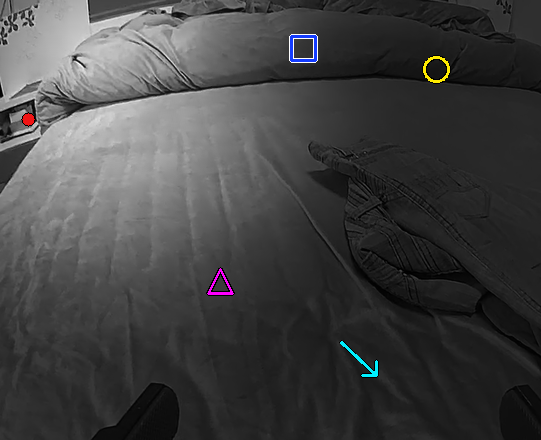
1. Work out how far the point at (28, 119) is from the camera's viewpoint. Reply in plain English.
Approximately 155 centimetres.
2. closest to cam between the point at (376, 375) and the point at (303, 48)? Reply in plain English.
The point at (376, 375), it seems.
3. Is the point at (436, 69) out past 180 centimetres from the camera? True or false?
False
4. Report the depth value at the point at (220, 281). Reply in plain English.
Approximately 40 centimetres.
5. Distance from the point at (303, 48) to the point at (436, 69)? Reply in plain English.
Straight line: 40 centimetres.
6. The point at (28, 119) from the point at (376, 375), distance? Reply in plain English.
My estimate is 189 centimetres.
